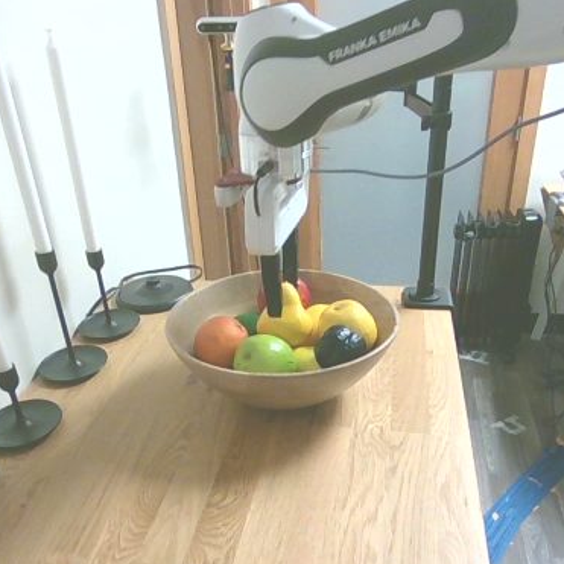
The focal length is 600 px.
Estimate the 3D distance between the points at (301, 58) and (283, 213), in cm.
20.5
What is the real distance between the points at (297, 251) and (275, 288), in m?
0.098
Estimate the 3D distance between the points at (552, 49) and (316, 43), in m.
0.187
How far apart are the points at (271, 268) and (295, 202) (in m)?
0.097
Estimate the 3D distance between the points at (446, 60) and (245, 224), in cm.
27.2
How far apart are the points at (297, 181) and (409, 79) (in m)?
0.239
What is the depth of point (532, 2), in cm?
44.3
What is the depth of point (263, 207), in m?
0.659
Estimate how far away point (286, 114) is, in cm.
54.8
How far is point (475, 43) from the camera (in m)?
0.457
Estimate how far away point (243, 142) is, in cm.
69.6
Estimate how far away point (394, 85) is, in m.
0.501
